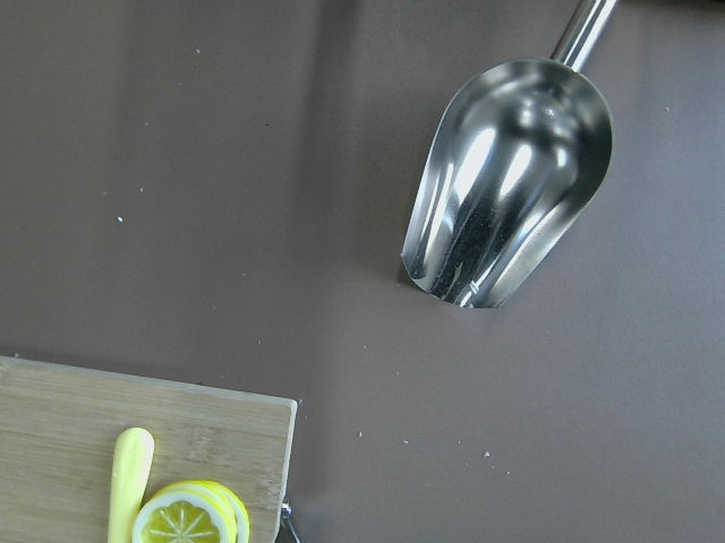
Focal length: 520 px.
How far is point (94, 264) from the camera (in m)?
0.337
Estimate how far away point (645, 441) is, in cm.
33.0
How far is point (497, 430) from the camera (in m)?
0.332
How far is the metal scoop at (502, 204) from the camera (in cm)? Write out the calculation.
Physical size: about 15.5 cm
Opposite edges: (469, 306), (556, 46)
Apparent size = sqrt((556 - 469)^2 + (306 - 46)^2) = 274 px
Distance = focal length * physical size / apparent size = 520 * 15.5 / 274 = 29.4 cm
